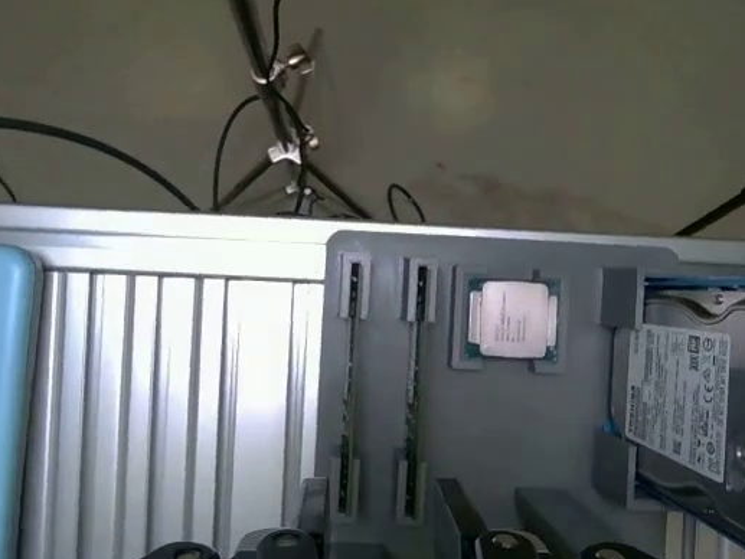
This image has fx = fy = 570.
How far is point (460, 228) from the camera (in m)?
0.329
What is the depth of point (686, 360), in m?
0.258
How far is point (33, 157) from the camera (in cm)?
117.1
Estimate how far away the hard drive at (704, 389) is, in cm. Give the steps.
Actual span ≈ 10.5 cm
Edges: (704, 281), (704, 519)
Span in the image = 519 - 281 = 238 px
Distance from the camera = focal length × actual span / span in the image = 570 × 10.5 / 238 = 25.1 cm
